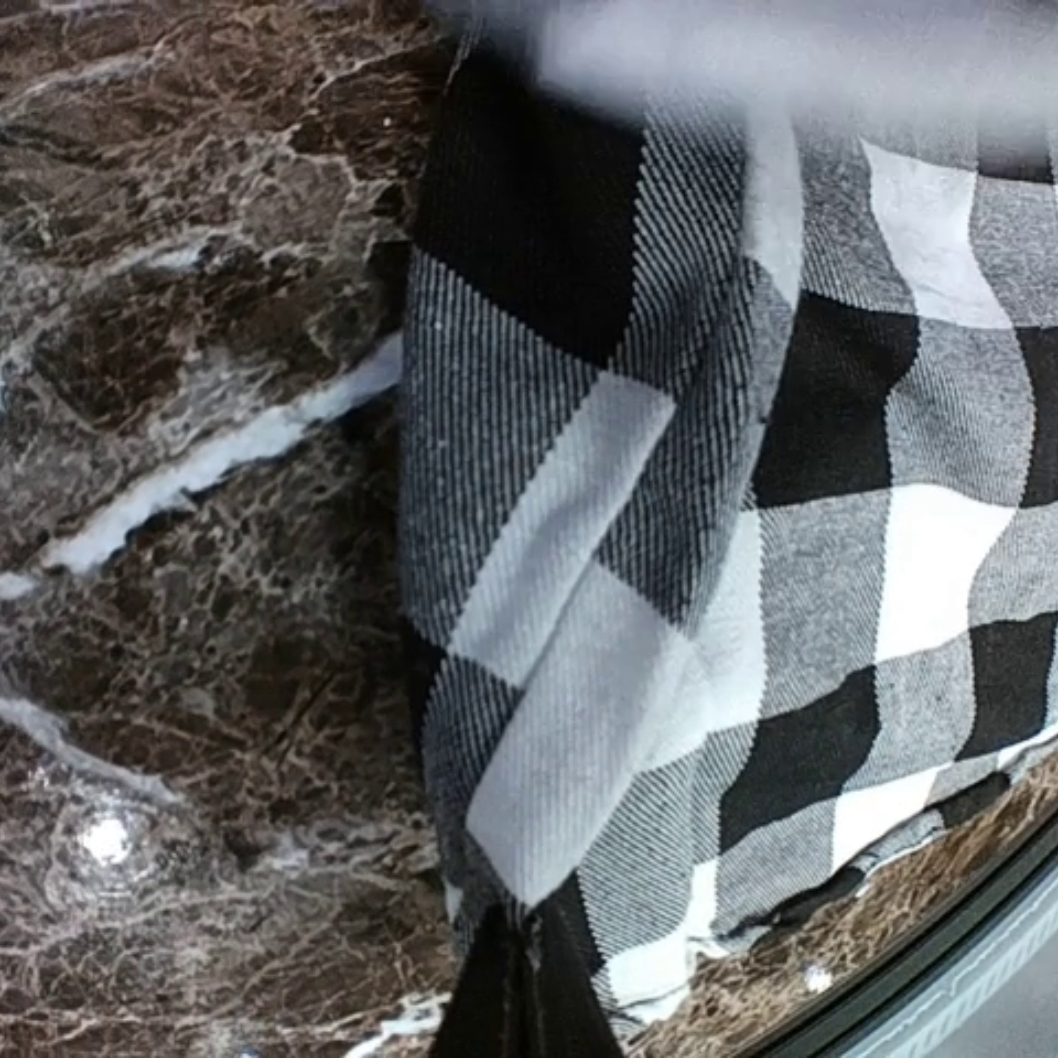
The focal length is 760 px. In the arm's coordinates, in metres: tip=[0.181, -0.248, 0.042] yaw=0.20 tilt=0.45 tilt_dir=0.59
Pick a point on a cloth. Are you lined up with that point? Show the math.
Cloth: at (816, 446)
Going straight down, the gripper lands at: (445, 815)
Error right in the image ≈ 0.062 m
Error up in the image ≈ 0.059 m
Image right, in the arm's axes = (cos(yaw), sin(yaw)) = (cos(0.20), sin(0.20)) = (0.980, 0.199)
Image up, in the arm's axes = (-sin(yaw), cos(yaw)) = (-0.199, 0.980)
Move = error right × image right + error up × image up = 0.062 × (0.980, 0.199) + 0.059 × (-0.199, 0.980) = (0.049, 0.070) m
Goal = tip + move = (0.181, -0.248) + (0.049, 0.070) = (0.230, -0.178) m
Distance to move = √(0.049² + 0.070²) = 0.085 m
Lined up (within 0.02 m)? 0.085 ≥ 0.02, so no
